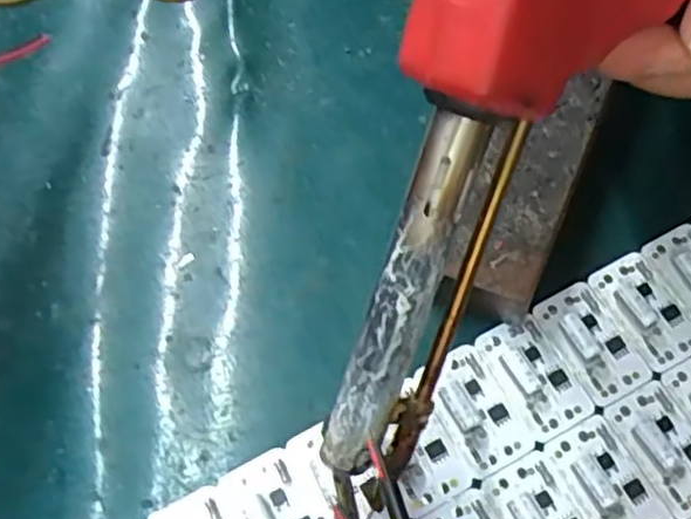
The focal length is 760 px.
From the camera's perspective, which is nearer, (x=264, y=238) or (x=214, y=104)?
(x=264, y=238)

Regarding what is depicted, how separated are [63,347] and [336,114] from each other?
111mm

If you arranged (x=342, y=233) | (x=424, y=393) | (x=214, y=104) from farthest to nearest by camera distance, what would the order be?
(x=214, y=104), (x=342, y=233), (x=424, y=393)

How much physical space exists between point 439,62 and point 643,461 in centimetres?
12.0

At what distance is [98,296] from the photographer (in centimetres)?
23.3

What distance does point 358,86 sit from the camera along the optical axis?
26.2 cm

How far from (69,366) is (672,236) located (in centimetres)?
18.1

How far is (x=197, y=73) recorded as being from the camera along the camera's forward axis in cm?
26.8

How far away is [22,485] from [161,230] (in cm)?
8.1

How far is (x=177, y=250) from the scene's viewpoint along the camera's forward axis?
0.782 feet

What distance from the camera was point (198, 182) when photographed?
0.816 feet

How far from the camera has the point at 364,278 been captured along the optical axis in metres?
0.228

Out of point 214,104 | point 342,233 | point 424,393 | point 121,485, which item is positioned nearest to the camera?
point 424,393

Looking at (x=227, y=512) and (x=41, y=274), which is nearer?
(x=227, y=512)

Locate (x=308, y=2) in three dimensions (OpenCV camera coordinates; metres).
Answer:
(-0.013, -0.093, 0.283)

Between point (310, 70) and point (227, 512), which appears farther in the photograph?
point (310, 70)

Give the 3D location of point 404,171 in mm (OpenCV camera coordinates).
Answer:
(19, -28, 244)

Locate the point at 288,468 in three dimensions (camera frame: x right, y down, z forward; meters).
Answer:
(-0.015, 0.055, 0.204)

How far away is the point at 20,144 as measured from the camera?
263 mm

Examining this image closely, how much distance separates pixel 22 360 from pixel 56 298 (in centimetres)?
2.0

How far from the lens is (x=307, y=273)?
0.757 feet

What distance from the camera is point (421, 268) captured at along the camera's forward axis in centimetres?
15.9

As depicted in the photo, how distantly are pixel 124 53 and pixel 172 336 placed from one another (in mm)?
110
